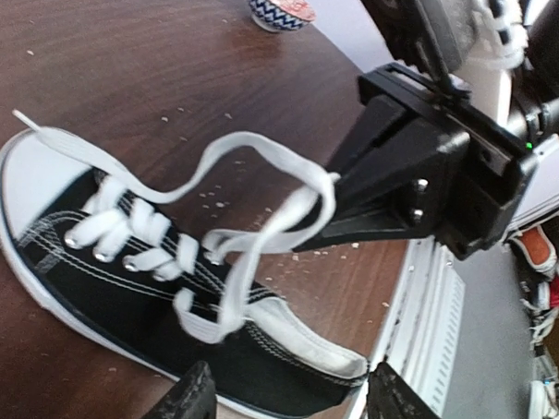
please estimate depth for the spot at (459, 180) 12.4 cm
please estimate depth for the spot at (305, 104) 38.0 cm
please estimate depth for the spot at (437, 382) 27.4 cm
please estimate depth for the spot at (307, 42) 48.7 cm
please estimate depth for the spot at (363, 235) 14.5 cm
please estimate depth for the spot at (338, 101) 43.6 cm
